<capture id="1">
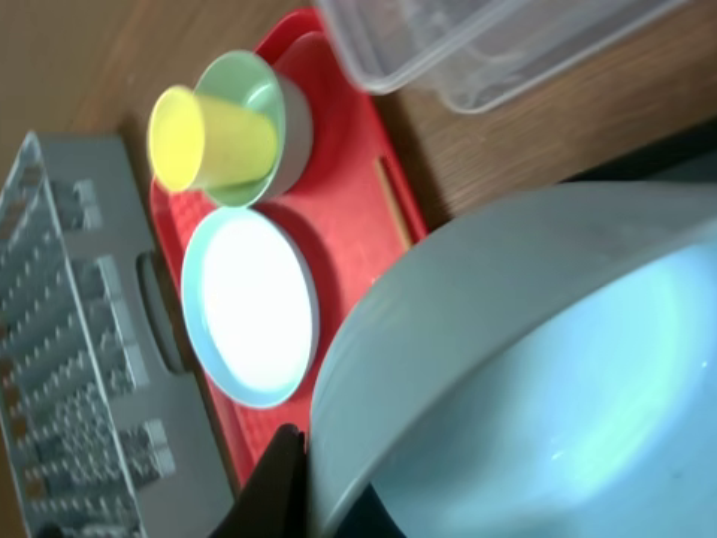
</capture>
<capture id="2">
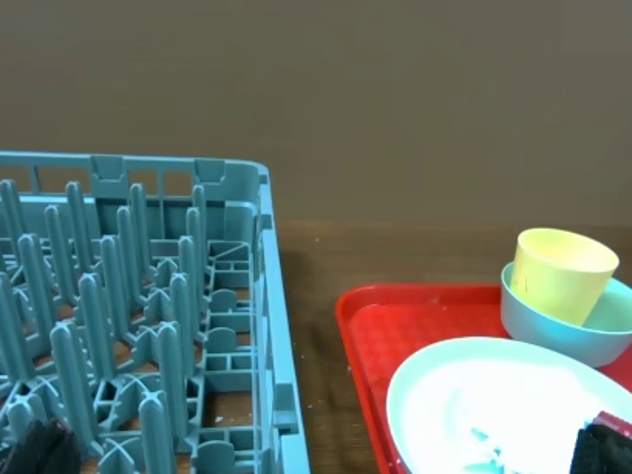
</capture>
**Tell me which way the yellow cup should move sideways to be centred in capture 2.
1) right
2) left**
2) left

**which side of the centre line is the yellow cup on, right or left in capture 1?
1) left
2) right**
1) left

